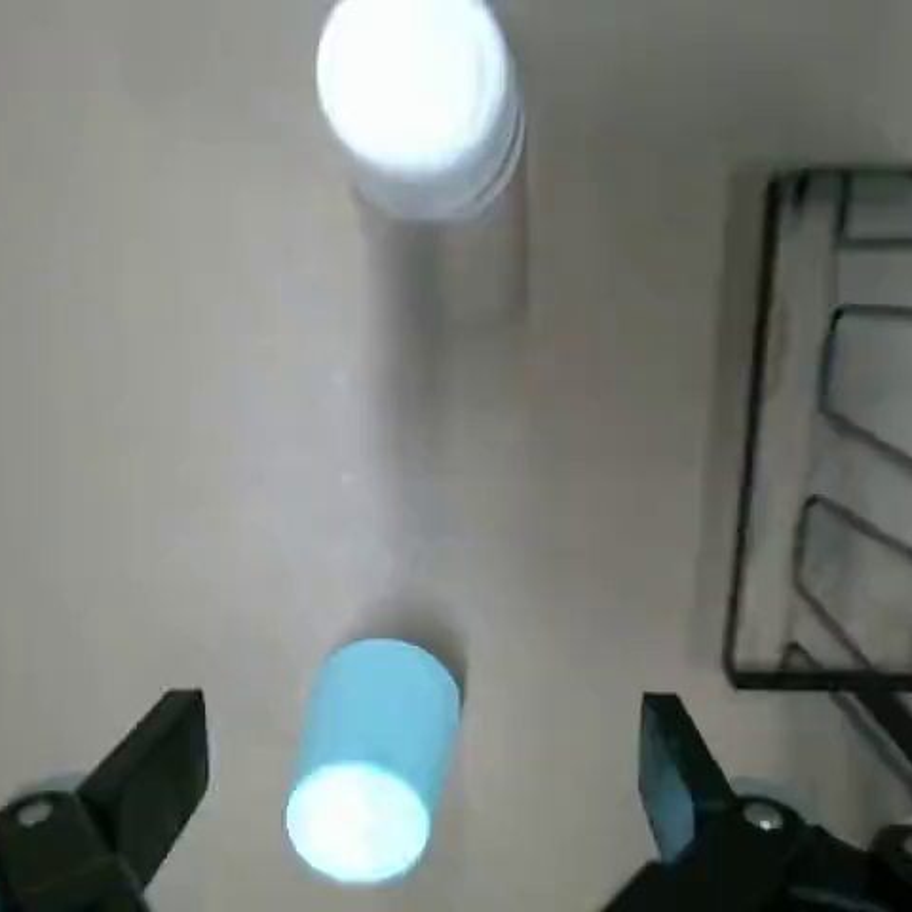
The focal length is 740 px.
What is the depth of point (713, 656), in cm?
35.2
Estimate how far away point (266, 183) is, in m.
0.30
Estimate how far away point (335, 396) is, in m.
0.33
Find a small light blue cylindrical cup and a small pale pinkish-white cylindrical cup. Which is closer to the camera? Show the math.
Small light blue cylindrical cup: at (369, 751), depth ≈ 28.8 cm
Small pale pinkish-white cylindrical cup: at (418, 92), depth ≈ 21.9 cm
Compare the depths: 21.9 < 28.8
Closer: small pale pinkish-white cylindrical cup
